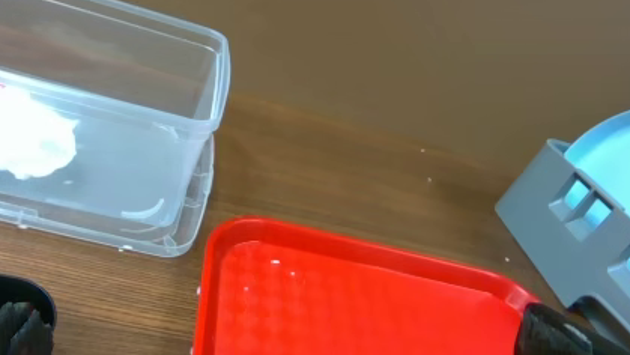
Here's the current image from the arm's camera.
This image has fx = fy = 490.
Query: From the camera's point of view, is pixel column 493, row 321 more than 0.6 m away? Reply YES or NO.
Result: NO
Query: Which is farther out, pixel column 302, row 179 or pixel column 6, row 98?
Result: pixel column 302, row 179
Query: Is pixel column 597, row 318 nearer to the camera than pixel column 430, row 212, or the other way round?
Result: pixel column 597, row 318
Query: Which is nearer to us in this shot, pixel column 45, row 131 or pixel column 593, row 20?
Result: pixel column 45, row 131
